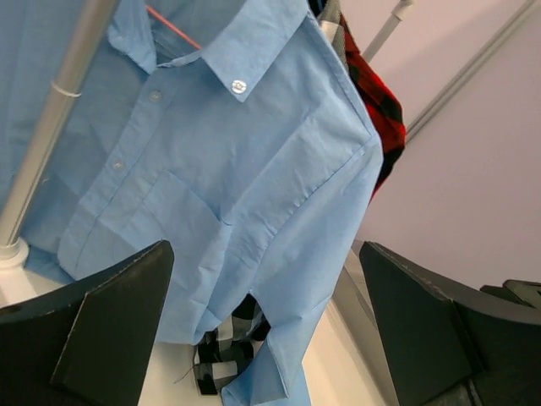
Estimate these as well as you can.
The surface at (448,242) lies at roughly 90 centimetres from the camera.
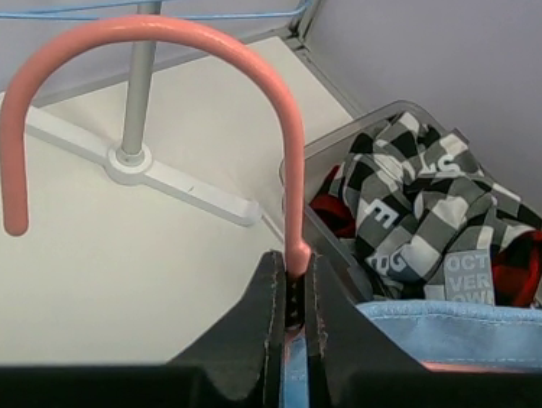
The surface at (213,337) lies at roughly 9 centimetres from the camera.
